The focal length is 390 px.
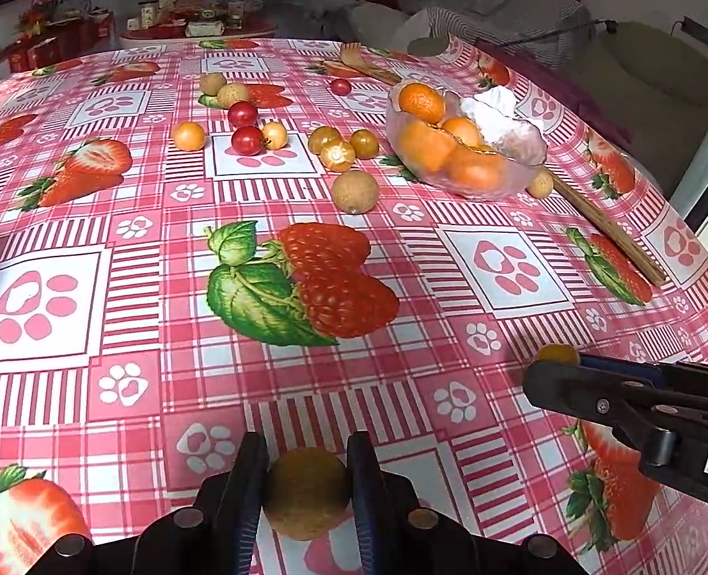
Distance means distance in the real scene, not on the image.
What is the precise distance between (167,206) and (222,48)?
0.394m

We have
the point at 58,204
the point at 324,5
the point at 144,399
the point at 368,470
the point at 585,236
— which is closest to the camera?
the point at 368,470

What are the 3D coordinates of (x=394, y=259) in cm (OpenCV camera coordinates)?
(2.1, -1.4, 20.2)

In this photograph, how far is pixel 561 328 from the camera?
7.84 inches

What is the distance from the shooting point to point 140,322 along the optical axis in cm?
14.4

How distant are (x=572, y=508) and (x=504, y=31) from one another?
1783 millimetres

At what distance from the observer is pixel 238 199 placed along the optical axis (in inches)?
8.31

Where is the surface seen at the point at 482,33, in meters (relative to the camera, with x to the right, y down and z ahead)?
(0.516, -0.986, 1.237)

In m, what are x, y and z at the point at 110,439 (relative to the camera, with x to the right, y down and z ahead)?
(-0.082, 0.050, 0.108)

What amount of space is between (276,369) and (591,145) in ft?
1.404

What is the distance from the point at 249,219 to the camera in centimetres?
20.1

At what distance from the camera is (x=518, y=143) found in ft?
0.958

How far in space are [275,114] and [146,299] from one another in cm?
21.7

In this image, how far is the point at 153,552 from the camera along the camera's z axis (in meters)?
0.054

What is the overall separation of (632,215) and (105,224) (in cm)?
44.6

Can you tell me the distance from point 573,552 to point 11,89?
68.9cm

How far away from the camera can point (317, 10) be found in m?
2.921

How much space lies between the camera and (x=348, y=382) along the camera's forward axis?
14.8cm

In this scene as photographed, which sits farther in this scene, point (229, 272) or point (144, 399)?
point (229, 272)

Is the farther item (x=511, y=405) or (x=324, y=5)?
(x=324, y=5)

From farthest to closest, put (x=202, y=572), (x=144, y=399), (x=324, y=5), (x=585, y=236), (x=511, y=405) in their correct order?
(x=324, y=5) > (x=585, y=236) > (x=511, y=405) > (x=144, y=399) > (x=202, y=572)

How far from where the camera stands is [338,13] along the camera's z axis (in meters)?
2.360

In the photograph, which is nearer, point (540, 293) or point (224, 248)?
point (224, 248)
